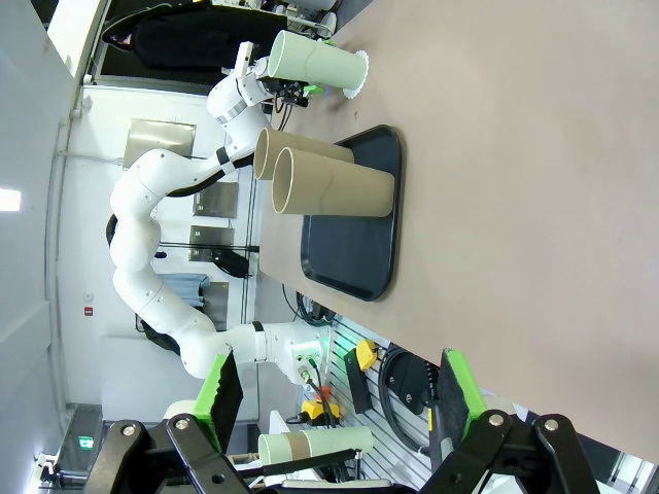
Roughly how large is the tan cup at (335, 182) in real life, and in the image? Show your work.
True span ≈ 16.7 cm
Edges: (273, 179), (393, 186)
Apparent span = √((393 − 273)² + (186 − 179)²) = 120 px
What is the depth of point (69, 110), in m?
3.287
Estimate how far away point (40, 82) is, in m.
2.350
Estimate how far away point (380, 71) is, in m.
0.562
